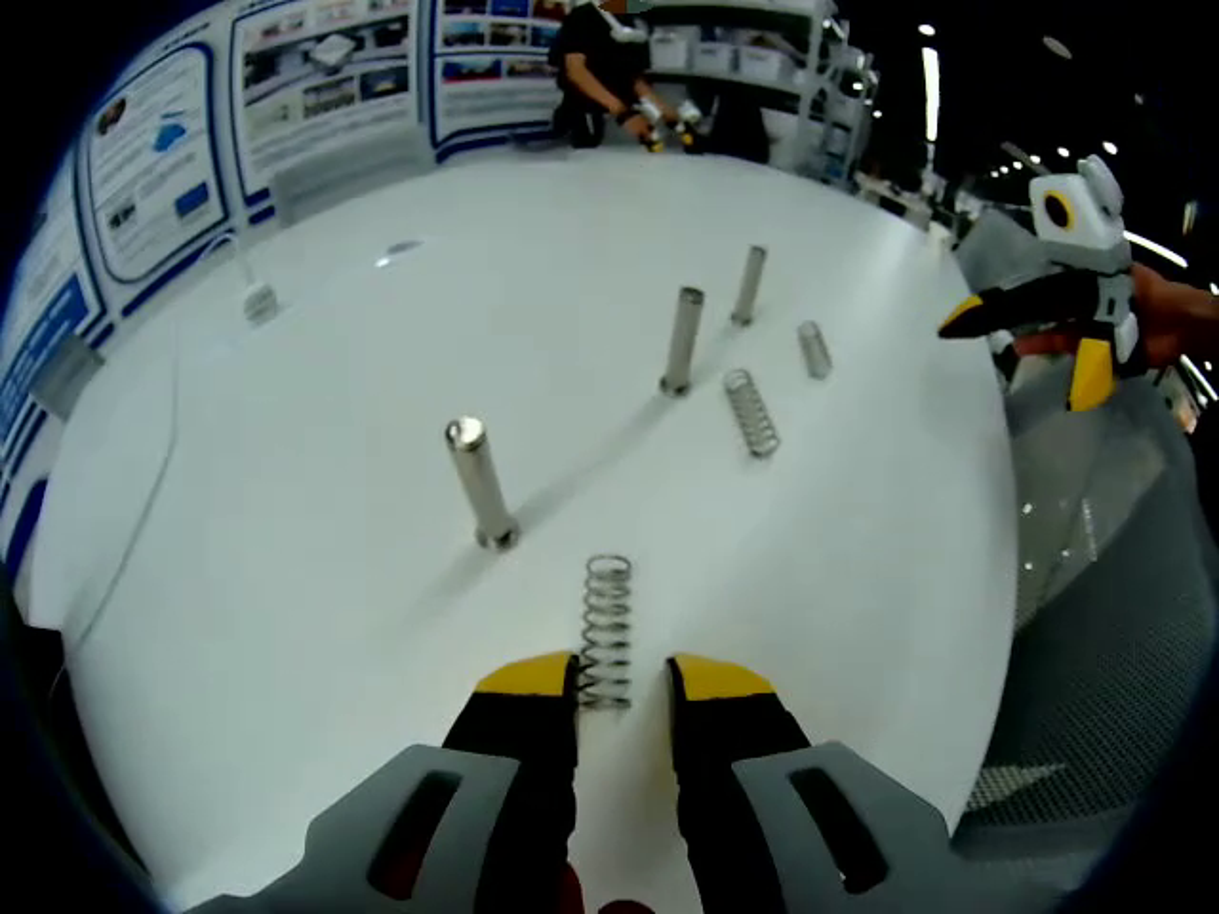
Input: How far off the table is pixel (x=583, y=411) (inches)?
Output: approx. 0 inches
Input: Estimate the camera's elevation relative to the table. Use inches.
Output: approx. 5 inches
